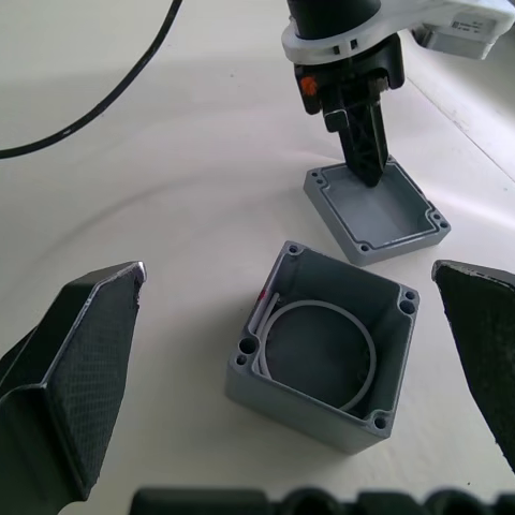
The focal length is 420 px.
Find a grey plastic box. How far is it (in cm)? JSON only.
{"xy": [317, 356], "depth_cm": 21.3}
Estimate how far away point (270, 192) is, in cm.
29.2
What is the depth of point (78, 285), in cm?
7.6
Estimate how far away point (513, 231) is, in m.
0.29
